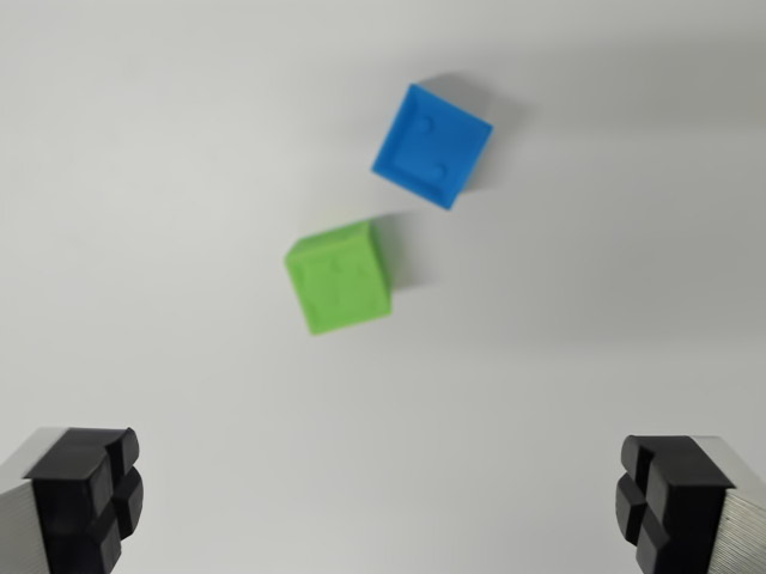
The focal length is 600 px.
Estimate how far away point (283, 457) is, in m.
0.47
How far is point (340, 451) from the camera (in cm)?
47.0
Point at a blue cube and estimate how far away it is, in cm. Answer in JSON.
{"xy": [432, 148], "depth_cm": 35.6}
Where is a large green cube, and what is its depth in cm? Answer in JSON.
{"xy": [336, 269], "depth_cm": 37.5}
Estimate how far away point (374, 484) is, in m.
0.48
